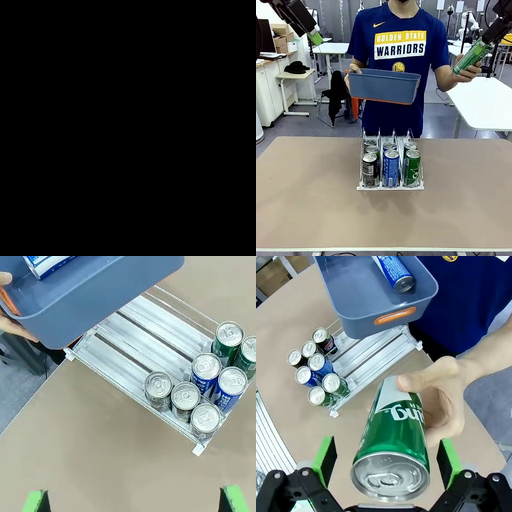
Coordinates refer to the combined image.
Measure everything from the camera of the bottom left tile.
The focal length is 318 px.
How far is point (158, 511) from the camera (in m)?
0.62
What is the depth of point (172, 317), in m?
0.73
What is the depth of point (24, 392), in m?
1.70
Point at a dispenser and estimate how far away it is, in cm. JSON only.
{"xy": [147, 331], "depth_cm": 73.0}
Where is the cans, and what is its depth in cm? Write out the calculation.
Position in the image: (205, 387)
Edges: (196, 384), (213, 353)
Apparent size = sqrt((213 - 196)**2 + (384 - 353)**2) = 35 px
Actual size ~ 6.3 cm
Depth = focal length * actual size / apparent size = 318 * 6.3 / 35 = 57.2 cm
